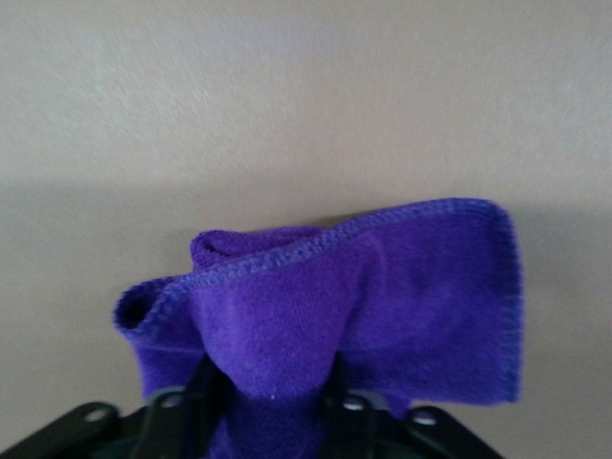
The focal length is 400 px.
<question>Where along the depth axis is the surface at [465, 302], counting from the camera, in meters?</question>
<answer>It's roughly 0.146 meters from the lens.</answer>
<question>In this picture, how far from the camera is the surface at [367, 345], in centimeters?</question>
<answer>14.6 centimeters, roughly.</answer>
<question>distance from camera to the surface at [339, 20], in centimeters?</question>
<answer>Maybe 13.8 centimeters.</answer>
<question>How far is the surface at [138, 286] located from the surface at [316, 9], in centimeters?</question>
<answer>It comes to 11.5 centimeters.</answer>
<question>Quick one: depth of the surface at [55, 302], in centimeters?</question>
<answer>The depth is 16.0 centimeters.</answer>
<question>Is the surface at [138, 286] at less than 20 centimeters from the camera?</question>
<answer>yes</answer>
